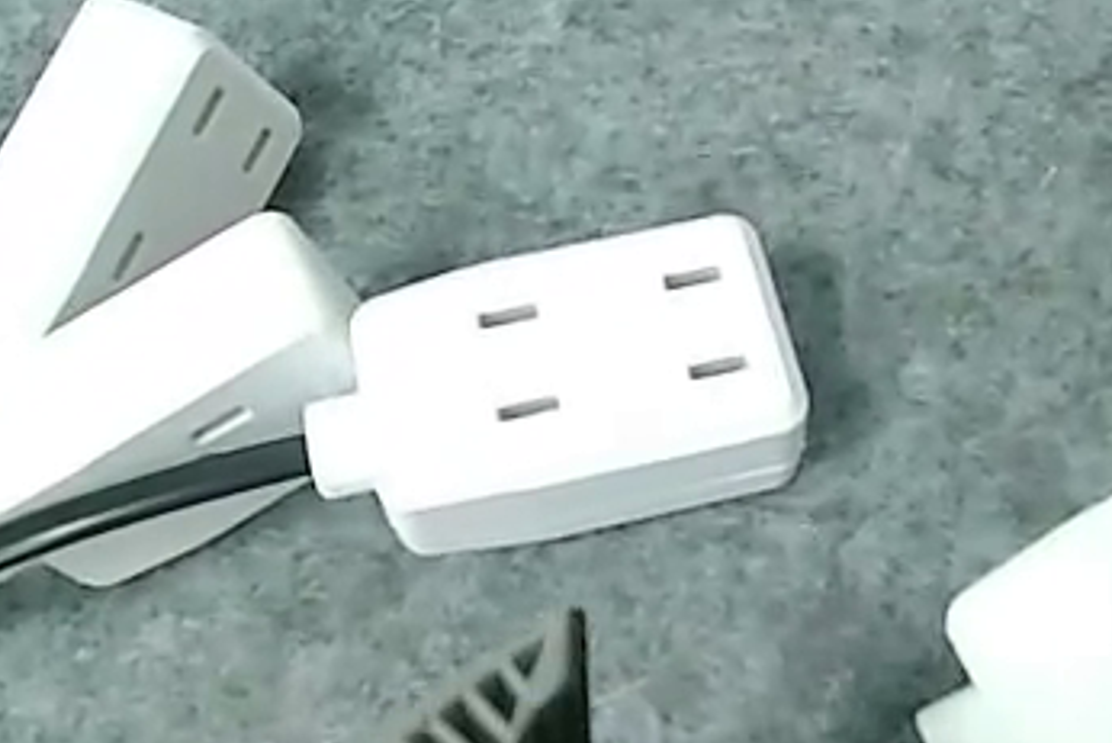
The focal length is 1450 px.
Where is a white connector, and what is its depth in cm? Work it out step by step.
Pixel: (146, 143)
Opposite edges: (36, 340), (211, 40)
Span in the image = sqrt((211 - 36)**2 + (340 - 40)**2) = 347 px
True span ~ 4.5 cm
Depth = focal length * true span / span in the image = 1450 * 4.5 / 347 = 18.8 cm
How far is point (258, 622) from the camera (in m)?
0.193
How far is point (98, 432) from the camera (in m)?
0.178
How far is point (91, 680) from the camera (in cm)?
19.4
